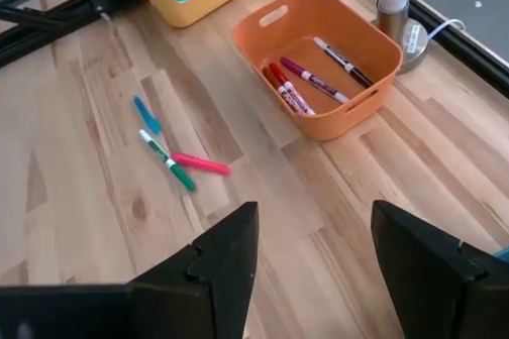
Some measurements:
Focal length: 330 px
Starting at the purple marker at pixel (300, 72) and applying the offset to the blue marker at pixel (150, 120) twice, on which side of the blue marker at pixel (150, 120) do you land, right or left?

Left

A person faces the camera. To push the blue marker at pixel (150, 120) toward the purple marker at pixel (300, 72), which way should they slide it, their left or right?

Left

